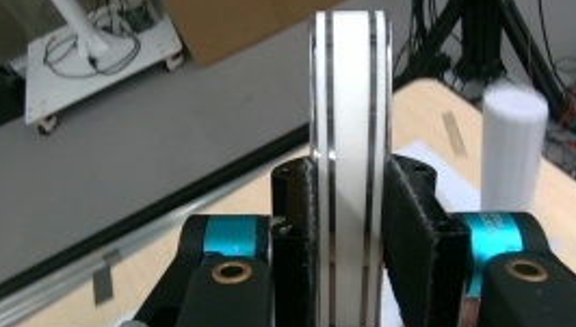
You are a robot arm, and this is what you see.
How far does the camera sit from the flat white disc located at column 347, row 180?
Options: 0.1 ft | 0.3 ft | 0.2 ft
Answer: 0.3 ft
What is the distance between the camera and the surface at column 169, row 105?
Options: 3.3 ft | 5.8 ft
Answer: 5.8 ft
please estimate depth for the white stand located at column 516, row 141
Options: 0.5 ft | 0.7 ft | 0.3 ft | 1.0 ft
Answer: 0.5 ft
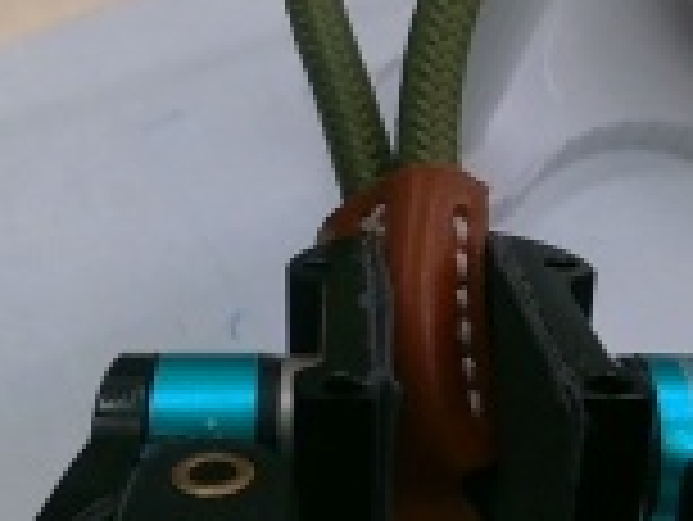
How far does the camera sit from the surface at column 618, row 29?
Options: 1.1 ft | 2.1 ft | 4.1 ft
Answer: 1.1 ft
What is the distance between the camera and the surface at column 115, row 251?
Options: 0.9 ft | 1.9 ft | 3.9 ft | 0.4 ft
Answer: 0.9 ft
please estimate depth for the surface at column 33, row 342
Options: 0.9 ft | 1.6 ft | 0.5 ft
Answer: 0.9 ft
